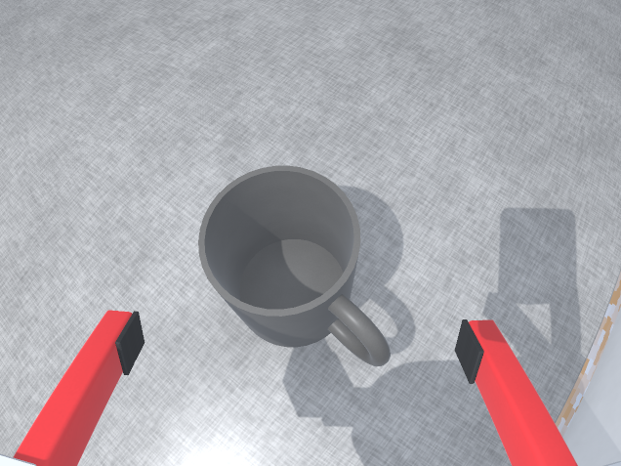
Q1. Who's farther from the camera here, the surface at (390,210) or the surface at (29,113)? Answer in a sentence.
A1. Checking the surface at (390,210) against the surface at (29,113), the farther from the camera turns out to be the surface at (29,113).

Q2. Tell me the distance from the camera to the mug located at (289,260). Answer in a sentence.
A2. In this image, the depth of the mug located at (289,260) is roughly 27.7 centimeters.

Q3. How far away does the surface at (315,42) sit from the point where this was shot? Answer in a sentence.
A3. Relative to the camera, the surface at (315,42) sits at a depth of 36.3 centimeters.

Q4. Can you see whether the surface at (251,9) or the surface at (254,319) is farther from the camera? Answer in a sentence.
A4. Of the two, the surface at (251,9) and the surface at (254,319), the farther is the surface at (251,9).

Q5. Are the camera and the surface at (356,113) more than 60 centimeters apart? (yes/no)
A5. No

